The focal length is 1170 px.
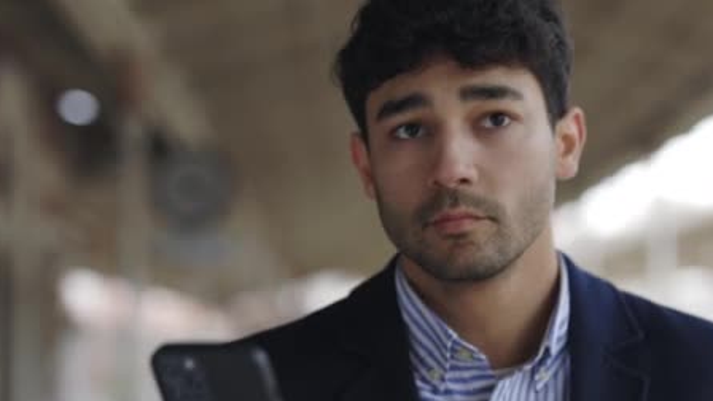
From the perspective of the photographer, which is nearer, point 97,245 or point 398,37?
point 398,37

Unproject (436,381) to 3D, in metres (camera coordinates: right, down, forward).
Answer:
(0.10, 0.23, 1.48)

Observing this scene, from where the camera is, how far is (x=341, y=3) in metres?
8.80

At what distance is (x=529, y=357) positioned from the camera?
4.96ft

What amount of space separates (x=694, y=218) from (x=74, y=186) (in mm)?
6150

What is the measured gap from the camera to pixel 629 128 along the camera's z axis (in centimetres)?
994

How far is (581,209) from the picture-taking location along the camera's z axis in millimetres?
11758

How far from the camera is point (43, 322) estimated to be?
39.8ft

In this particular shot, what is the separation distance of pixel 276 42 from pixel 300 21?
1.54 ft

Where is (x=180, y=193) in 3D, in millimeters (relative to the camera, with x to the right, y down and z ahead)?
(-1389, -57, 9310)

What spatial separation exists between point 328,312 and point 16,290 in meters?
9.76

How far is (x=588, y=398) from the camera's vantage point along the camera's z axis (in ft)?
4.62

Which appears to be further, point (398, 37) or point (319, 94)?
point (319, 94)

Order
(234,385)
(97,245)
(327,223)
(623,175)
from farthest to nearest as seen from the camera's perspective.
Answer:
(327,223) > (97,245) > (623,175) > (234,385)

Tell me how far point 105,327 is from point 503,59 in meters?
16.9

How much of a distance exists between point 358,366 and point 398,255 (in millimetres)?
184

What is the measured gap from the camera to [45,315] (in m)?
12.1

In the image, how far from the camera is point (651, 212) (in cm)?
934

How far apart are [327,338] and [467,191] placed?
292 millimetres

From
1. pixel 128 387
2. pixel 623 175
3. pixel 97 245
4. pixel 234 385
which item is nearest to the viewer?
pixel 234 385

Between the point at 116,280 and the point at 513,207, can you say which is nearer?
the point at 513,207

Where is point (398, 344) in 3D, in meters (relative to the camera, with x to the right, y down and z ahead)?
(0.05, 0.18, 1.49)

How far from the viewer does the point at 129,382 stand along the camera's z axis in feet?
28.2
